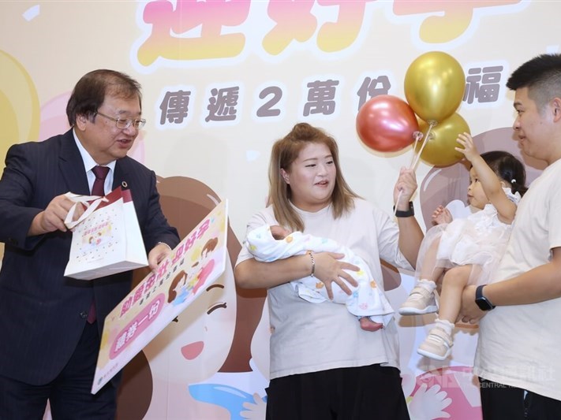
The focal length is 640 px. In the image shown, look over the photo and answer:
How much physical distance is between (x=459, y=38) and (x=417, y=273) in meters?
1.19

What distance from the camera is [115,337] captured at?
2132 millimetres

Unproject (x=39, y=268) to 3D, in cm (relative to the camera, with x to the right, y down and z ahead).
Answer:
(-85, 21, 226)

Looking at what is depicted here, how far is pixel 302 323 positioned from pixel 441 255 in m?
0.56

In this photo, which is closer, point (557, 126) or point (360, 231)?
point (557, 126)

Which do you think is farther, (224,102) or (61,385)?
(224,102)

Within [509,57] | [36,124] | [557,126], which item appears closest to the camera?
[557,126]

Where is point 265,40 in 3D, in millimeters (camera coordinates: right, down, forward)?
(-74, -838, 3172)

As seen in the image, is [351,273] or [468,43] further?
[468,43]

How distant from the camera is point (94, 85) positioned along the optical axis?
2.40 meters

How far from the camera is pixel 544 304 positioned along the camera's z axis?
1842mm

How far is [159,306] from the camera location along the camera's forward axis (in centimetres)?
195

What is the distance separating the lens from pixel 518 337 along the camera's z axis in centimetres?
185

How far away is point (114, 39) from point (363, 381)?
224 centimetres

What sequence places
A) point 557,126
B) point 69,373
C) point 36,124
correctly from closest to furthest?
1. point 557,126
2. point 69,373
3. point 36,124

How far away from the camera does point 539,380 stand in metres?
1.78

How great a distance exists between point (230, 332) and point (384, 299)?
105cm

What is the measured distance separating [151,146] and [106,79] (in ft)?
2.86

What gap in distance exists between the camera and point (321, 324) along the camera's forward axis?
86.4 inches

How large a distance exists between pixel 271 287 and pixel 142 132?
1.40m

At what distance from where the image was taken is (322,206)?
2.45 meters

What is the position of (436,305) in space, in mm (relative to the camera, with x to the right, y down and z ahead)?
(575, 351, 2364)

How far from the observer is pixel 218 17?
324 centimetres
